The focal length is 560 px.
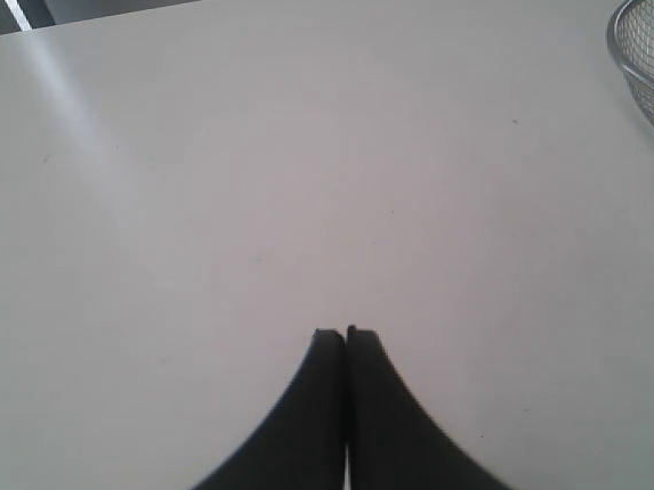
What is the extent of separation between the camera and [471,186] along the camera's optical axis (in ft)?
1.166

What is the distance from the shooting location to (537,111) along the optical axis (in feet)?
1.324

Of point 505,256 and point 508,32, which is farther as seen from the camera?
point 508,32

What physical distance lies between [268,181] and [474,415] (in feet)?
0.703

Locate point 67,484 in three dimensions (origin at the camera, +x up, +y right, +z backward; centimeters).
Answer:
(-10.4, -11.3, -25.4)

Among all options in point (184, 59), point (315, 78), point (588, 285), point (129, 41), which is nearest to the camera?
point (588, 285)

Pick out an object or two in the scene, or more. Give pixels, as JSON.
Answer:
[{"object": "wire-mesh basket", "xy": [630, 52]}]

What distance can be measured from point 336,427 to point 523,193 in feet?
0.963

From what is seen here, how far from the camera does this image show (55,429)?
275 mm

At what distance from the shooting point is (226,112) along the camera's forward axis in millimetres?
469

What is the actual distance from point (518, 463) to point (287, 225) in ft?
0.625

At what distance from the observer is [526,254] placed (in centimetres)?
30.8

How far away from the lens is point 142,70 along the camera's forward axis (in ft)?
1.802

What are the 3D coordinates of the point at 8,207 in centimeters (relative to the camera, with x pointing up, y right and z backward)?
(2.7, -23.1, -41.6)

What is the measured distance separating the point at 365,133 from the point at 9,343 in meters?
0.264

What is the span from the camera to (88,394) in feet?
0.941

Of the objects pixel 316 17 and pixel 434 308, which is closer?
pixel 434 308

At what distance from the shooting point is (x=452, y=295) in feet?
0.969
